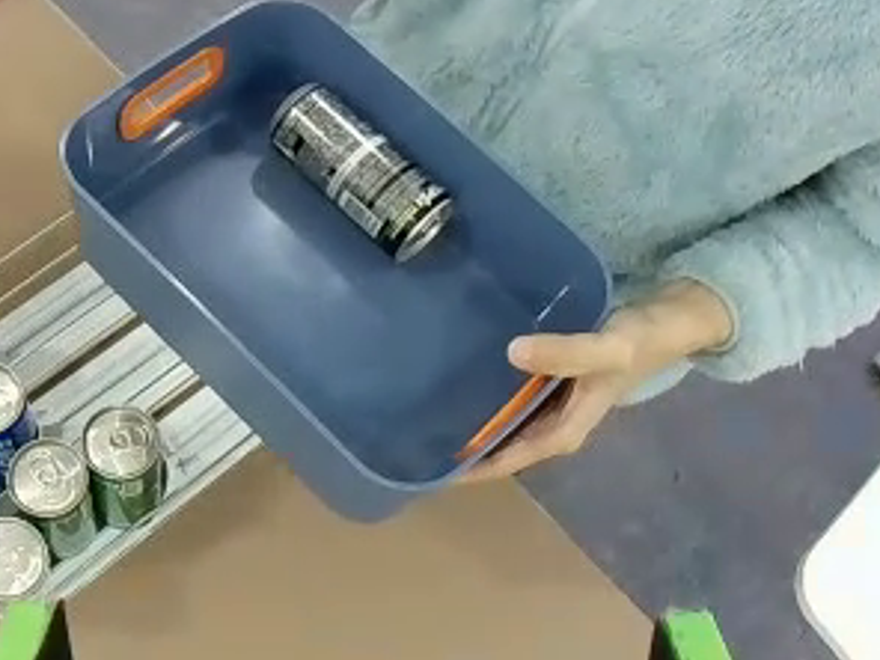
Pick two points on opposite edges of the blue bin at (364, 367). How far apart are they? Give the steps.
Real span ≈ 29.0 cm
Edge pixels: (150, 69), (510, 428)
Span in the image = sqrt((510 - 150)^2 + (428 - 69)^2) = 508 px
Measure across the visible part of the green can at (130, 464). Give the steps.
Real span ≈ 4.8 cm
Edge pixels: (91, 473), (164, 457)
Span in the image = sqrt((164 - 91)^2 + (473 - 457)^2) = 75 px
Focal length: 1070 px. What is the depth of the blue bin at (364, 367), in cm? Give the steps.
Depth = focal length * real span / span in the image = 1070 * 29.0 / 508 = 61.1 cm
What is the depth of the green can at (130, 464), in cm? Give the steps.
Depth = focal length * real span / span in the image = 1070 * 4.8 / 75 = 68.5 cm
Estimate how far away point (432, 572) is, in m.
0.806
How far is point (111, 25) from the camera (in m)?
2.087
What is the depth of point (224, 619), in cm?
77.0
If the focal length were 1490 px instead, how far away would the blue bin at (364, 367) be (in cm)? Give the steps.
Depth = focal length * real span / span in the image = 1490 * 29.0 / 508 = 85.1 cm
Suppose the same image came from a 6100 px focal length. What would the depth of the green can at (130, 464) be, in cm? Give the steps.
Depth = focal length * real span / span in the image = 6100 * 4.8 / 75 = 390.4 cm
